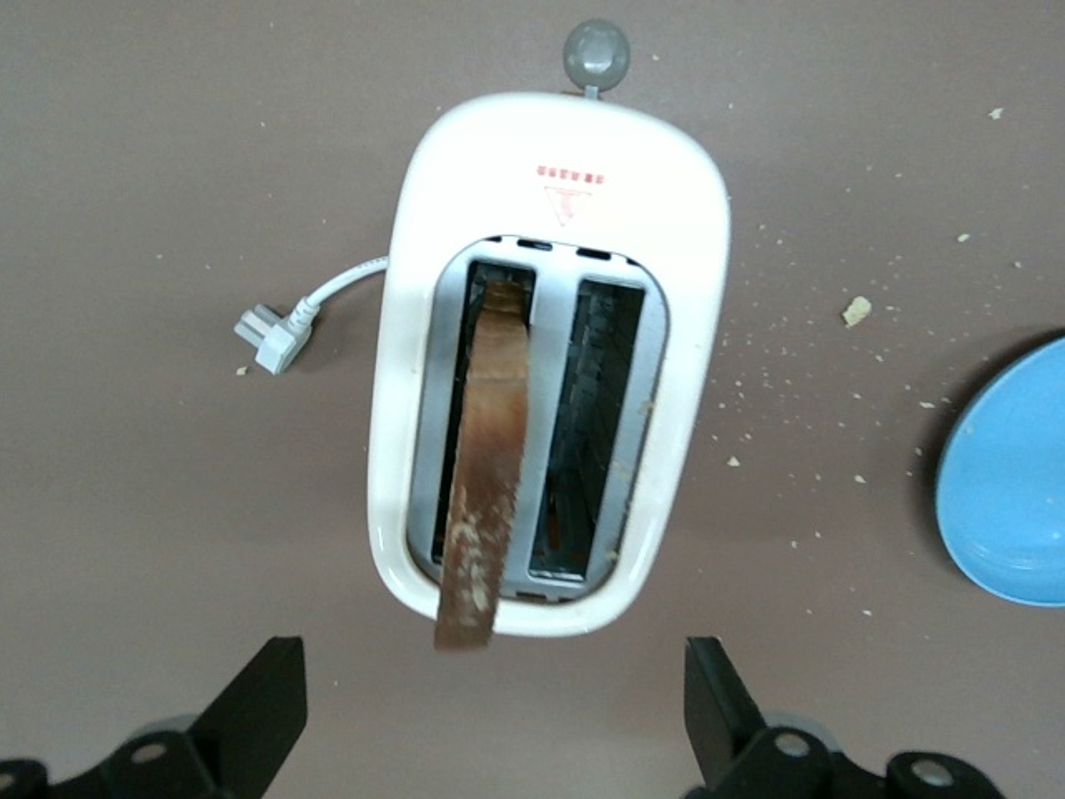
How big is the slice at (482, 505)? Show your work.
True size ≈ 13.7 cm
Opposite edges: (463, 650), (512, 287)
Apparent size = √((512 - 463)² + (650 - 287)²) = 366 px
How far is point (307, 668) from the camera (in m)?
0.484
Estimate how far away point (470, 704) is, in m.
0.497
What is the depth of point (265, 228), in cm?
38.6
